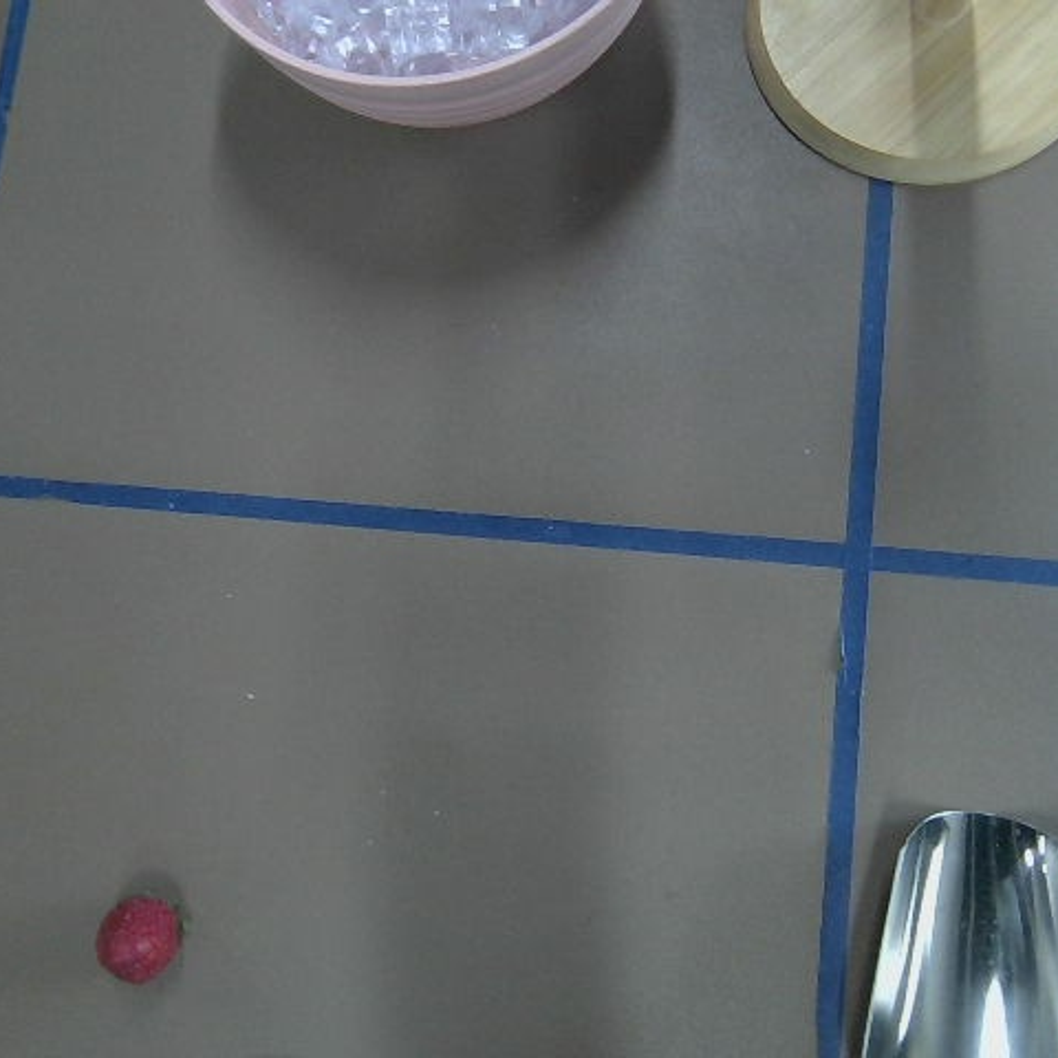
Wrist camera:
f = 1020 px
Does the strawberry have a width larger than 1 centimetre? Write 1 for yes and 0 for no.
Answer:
1
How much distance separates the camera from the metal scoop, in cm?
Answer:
36.7
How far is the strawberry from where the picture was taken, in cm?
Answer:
38.9
